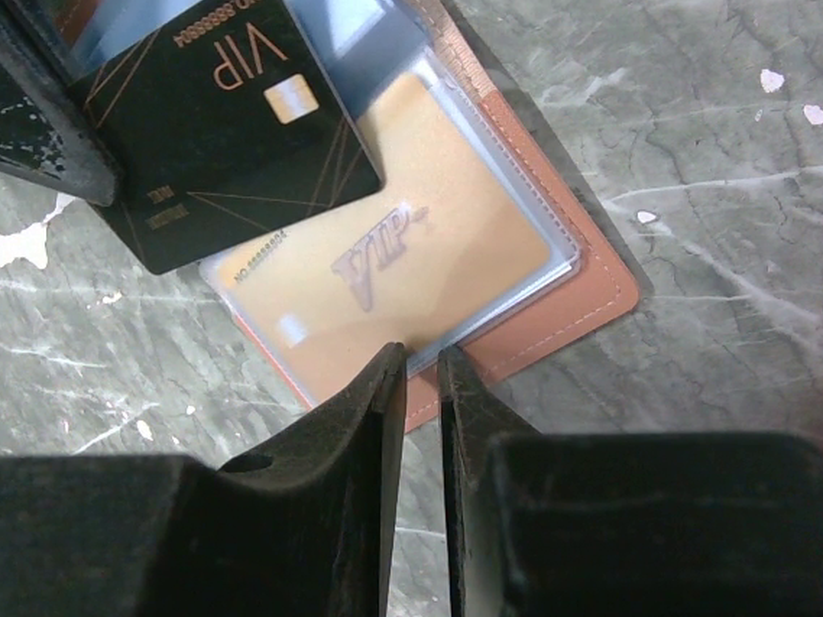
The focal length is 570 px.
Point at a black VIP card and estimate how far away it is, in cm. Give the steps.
Pixel: (220, 116)
Edge pixels: (152, 34), (259, 232)
Size in the image = sqrt((259 - 152)^2 + (232 - 34)^2) = 225 px
Real size ≈ 5.2 cm
Distance from the camera = focal length * real size / size in the image = 570 * 5.2 / 225 = 13.2 cm
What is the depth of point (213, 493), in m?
0.041
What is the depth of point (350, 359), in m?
0.160
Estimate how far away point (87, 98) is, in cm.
14.1
